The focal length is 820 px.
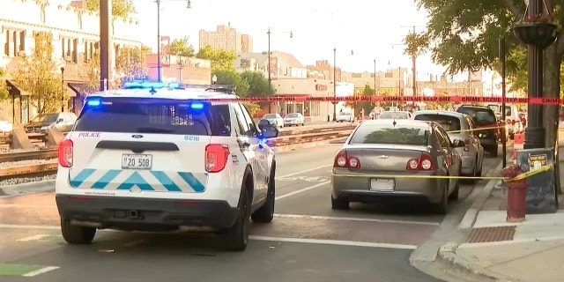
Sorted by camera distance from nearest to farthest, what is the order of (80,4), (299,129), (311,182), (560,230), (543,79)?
(560,230) → (543,79) → (311,182) → (299,129) → (80,4)

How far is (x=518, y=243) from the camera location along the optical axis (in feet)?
30.4

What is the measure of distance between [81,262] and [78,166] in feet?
3.31

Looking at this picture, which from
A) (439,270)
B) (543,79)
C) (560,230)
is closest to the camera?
(439,270)

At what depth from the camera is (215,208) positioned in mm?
8555

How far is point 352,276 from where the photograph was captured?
800 cm

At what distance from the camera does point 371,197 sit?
12.2m

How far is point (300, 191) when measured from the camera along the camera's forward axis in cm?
1620

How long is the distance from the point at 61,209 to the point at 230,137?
77.2 inches

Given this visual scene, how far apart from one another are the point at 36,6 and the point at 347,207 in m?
42.1

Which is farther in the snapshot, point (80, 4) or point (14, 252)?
point (80, 4)

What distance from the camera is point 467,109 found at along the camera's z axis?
28375 millimetres

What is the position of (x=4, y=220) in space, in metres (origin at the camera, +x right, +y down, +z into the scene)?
(-3.87, 1.11, 11.47)

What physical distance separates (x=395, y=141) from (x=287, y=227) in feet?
8.57

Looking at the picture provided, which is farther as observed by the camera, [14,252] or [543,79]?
[543,79]

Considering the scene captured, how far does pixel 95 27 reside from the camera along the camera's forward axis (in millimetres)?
58156

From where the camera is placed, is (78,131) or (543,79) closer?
(78,131)

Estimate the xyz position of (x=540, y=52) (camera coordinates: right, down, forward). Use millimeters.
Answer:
(3759, -1287, 11953)

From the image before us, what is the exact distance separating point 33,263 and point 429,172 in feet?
19.9

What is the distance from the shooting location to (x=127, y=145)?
862 centimetres

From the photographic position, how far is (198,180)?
337 inches

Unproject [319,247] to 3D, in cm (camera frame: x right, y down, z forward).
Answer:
(44, 124, 961)

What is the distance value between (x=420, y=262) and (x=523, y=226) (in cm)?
231
